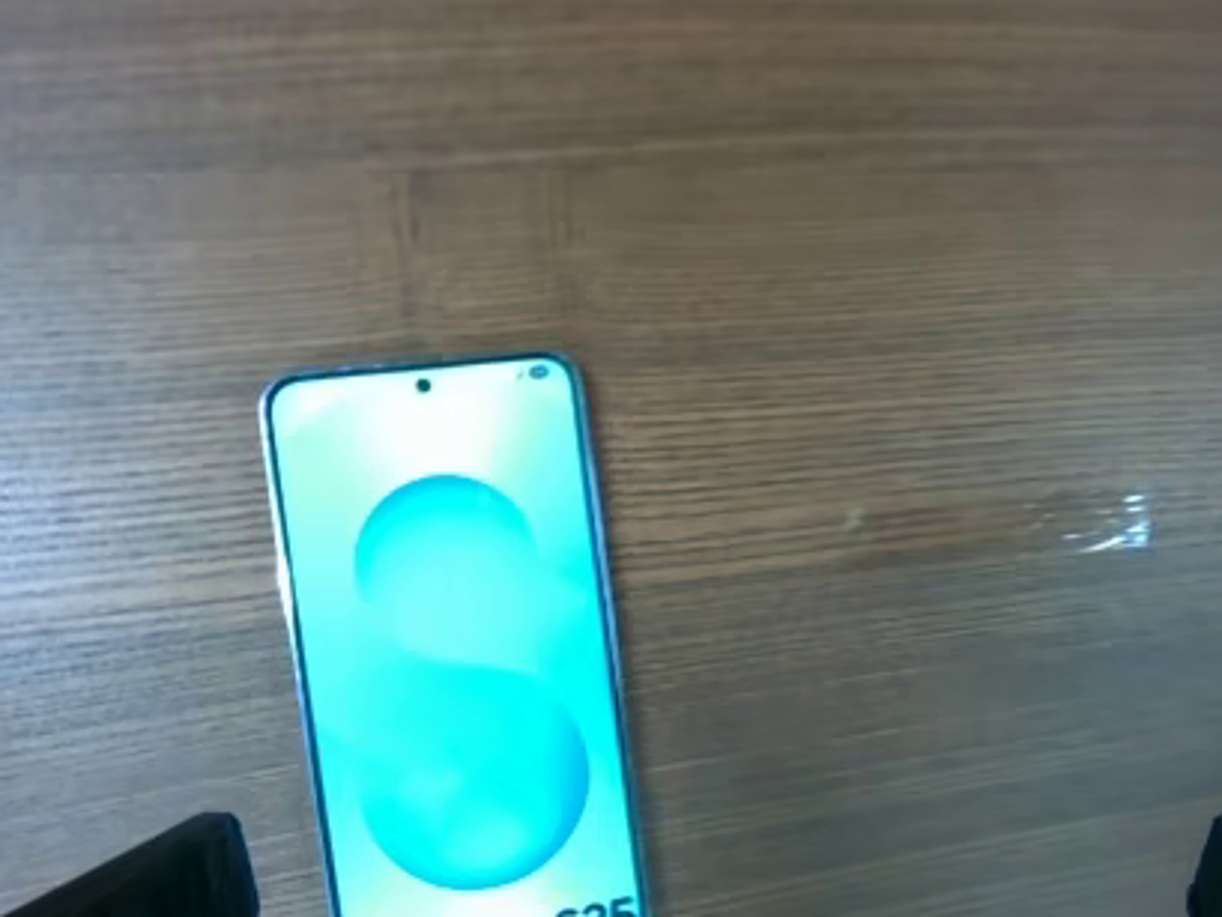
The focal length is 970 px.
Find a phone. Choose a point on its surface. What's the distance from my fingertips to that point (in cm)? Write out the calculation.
Where the fingertips would meet: at (722, 864), depth ≈ 9.5 cm
Phone: at (425, 458), depth ≈ 21.9 cm
Ahead = object depth - fingertip depth = 21.9 - 9.5 = 12.4 cm
Right of the fingertips ≈ -6.8 cm
Down from the fingertips ≈ -4.8 cm
Distance = √(ahead² + right² + down²) = √(12.4² + (-6.8)² + (-4.8)²) = 14.9 cm
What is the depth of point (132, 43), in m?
0.211
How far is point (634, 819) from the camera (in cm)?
23.2
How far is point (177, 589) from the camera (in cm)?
21.2
